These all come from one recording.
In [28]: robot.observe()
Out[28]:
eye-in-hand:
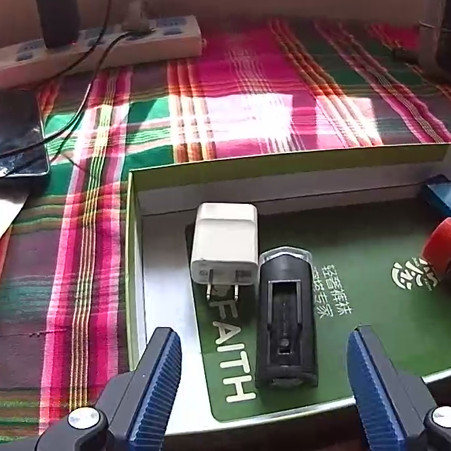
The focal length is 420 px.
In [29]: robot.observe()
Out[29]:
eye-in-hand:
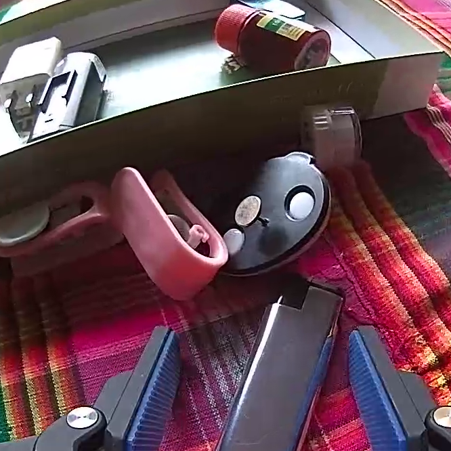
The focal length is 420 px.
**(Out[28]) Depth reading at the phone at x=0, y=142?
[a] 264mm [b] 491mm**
a

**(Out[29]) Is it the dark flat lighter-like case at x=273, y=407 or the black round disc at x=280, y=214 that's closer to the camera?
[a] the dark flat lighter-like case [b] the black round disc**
a

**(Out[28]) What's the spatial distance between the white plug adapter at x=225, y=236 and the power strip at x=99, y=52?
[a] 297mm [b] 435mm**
a

